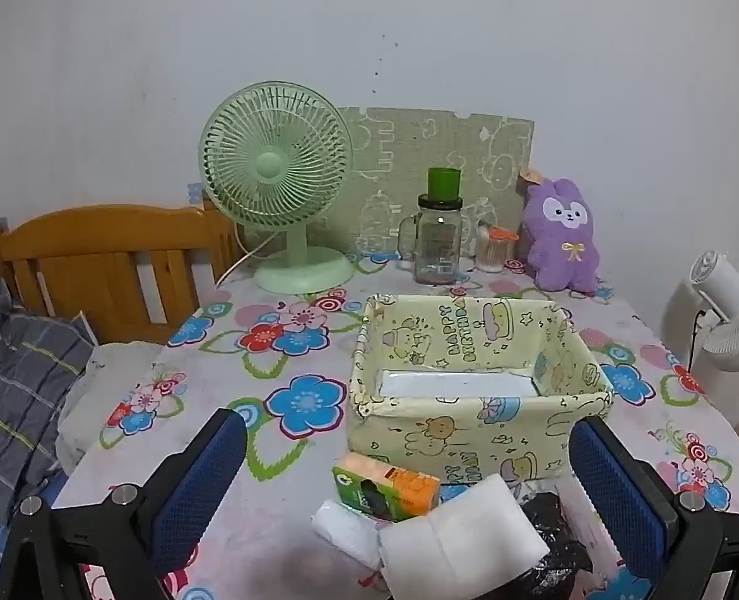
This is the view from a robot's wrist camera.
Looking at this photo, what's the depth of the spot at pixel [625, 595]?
17.0 cm
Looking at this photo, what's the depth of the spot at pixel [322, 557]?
23.4 cm
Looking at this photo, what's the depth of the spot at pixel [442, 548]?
18.4 cm
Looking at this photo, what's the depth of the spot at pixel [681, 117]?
56.7 cm
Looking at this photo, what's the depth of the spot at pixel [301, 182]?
49.8 cm
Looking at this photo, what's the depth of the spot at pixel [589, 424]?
9.5 cm
